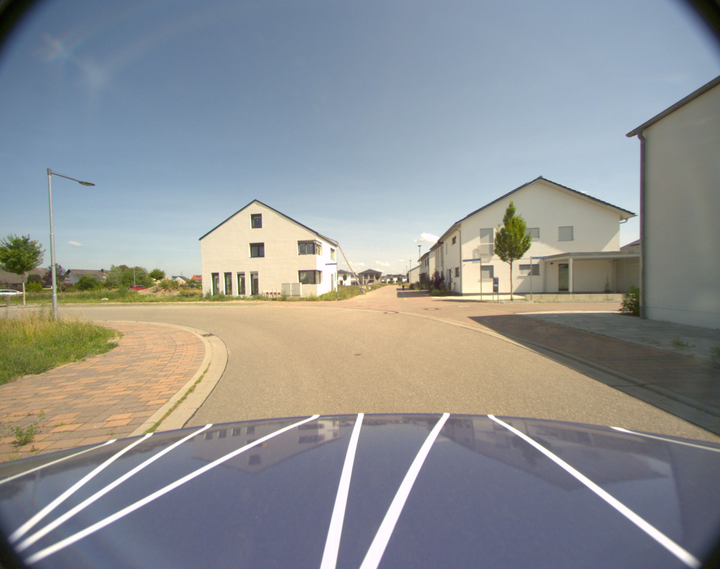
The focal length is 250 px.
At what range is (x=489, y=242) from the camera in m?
20.7

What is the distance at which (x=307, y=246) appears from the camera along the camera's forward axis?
2400 cm

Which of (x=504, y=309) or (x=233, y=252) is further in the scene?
(x=233, y=252)

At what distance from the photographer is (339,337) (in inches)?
313

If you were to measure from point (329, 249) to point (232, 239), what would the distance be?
9580 millimetres

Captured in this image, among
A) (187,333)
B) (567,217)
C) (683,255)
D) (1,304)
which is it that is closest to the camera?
(683,255)

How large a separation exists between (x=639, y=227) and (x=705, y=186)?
5.94 feet

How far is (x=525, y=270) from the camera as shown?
2037cm

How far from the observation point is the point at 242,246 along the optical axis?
81.0 feet

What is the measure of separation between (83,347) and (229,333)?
3.61 m

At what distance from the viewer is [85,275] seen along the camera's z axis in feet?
260

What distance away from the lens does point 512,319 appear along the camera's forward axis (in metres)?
9.75

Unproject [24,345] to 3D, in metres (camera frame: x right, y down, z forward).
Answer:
(-7.84, 1.35, 5.88)

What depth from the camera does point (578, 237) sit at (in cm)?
1964

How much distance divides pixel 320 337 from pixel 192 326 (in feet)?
22.2

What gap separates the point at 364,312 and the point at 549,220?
56.6 feet

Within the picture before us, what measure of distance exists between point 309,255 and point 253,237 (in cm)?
595

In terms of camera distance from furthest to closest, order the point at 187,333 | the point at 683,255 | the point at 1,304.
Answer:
the point at 1,304 > the point at 187,333 > the point at 683,255

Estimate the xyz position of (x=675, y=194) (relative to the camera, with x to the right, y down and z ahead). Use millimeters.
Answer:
(8741, -2595, 7043)

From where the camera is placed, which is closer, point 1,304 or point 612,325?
point 612,325

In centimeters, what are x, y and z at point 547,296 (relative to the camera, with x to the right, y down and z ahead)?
(1269, 65, 1725)

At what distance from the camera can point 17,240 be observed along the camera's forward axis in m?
19.3

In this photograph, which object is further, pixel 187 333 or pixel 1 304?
pixel 1 304
